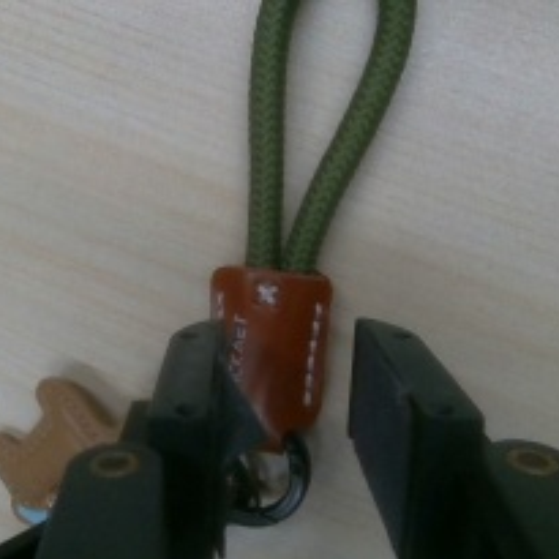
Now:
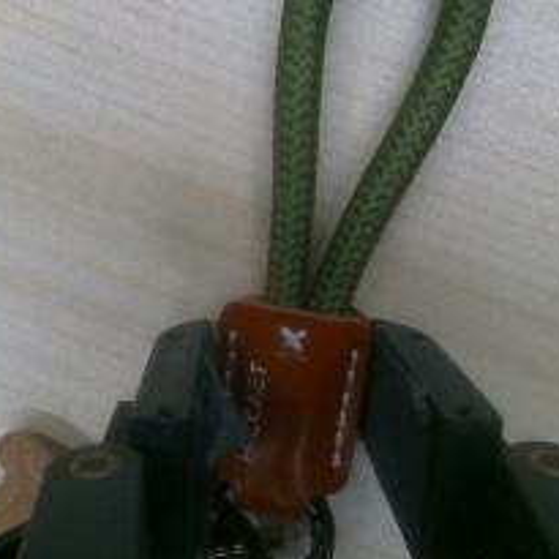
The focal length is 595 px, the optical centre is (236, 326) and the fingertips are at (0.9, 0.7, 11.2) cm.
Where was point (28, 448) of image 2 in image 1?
[61, 390]
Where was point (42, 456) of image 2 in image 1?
[71, 397]
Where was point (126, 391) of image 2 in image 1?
[138, 347]
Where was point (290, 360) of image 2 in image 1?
[265, 312]
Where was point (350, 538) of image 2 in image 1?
[322, 461]
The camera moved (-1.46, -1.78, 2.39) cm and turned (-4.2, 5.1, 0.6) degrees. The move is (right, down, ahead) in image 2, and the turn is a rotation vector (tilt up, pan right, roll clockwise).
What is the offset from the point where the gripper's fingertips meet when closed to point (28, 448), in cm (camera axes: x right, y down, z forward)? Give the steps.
Same point in image 1: (61, 390)
Lens distortion: small
Corrected for the turn = (61, 390) rotated by (4.2, -5.1, -0.6) degrees = (3, 350)
Parallax in y = 350 − 448 = -98 px
Pixels from centre = 350 − 326 = 24 px
Depth = (focal length × move down − pixels from centre × move ahead) ÷ parallax = (595 × (-1.78) − 24 × 2.39) ÷ (-98) = (-1059.1 − 57.36) ÷ (-98) = -1116.46 ÷ (-98) = 11.4 cm
Right of the camera = (x − centre x) × depth ÷ focal length = (28 − 236) × 11.4 ÷ 595 = -4.0 cm
Down from the camera = (y − centre y) × depth ÷ focal length = (448 − 326) × 11.4 ÷ 595 = 2.3 cm
Offset = (right, down, depth) − fingertips = (-4.0, 2.3, 11.4) − (0.9, 0.7, 11.2) = (-4.9, 1.6, 0.2) cm
Would the fingertips close on that exact spot? maybe
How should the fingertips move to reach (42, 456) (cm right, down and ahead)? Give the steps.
Same point in image 1: (71, 397)
Lens distortion: small
Corrected for the turn = (71, 397) rotated by (4.2, -5.1, -0.6) degrees = (14, 357)
Parallax in y = 357 − 456 = -99 px
Pixels from centre = 357 − 326 = 31 px
Depth = (focal length × move down − pixels from centre × move ahead) ÷ parallax = (595 × (-1.78) − 31 × 2.39) ÷ (-99) = (-1059.1 − 74.09) ÷ (-99) = -1133.19 ÷ (-99) = 11.4 cm
Right of the camera = (x − centre x) × depth ÷ focal length = (42 − 236) × 11.4 ÷ 595 = -3.7 cm
Down from the camera = (y − centre y) × depth ÷ focal length = (456 − 326) × 11.4 ÷ 595 = 2.5 cm
Offset = (right, down, depth) − fingertips = (-3.7, 2.5, 11.4) − (0.9, 0.7, 11.2) = (-4.6, 1.8, 0.2) cm
Would the fingertips close on that exact spot? no
